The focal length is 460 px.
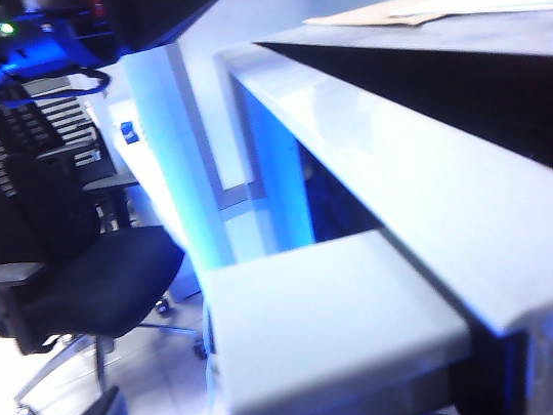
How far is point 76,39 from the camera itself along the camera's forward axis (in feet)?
0.792

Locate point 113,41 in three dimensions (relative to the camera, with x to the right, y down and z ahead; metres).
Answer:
(-0.085, -0.086, 0.247)

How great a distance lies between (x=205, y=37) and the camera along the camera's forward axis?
0.523 metres

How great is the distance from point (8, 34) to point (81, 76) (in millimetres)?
46

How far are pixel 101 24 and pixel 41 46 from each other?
4.1cm

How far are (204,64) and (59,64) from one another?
0.931 feet

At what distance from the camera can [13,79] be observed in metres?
0.271

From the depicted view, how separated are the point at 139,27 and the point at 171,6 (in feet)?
0.067

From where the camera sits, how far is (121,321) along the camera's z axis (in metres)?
1.112

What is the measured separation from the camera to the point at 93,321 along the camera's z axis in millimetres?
1110

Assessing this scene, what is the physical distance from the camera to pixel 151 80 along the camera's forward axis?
1.614 ft

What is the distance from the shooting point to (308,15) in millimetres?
577

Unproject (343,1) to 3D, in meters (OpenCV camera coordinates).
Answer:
(0.085, -0.261, 0.593)

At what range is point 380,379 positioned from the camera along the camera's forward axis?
63 millimetres

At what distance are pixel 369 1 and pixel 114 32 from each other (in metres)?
0.456

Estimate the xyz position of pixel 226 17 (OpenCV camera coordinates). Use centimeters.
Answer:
(-5.6, -21.3, 53.0)

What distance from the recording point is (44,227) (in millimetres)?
1285
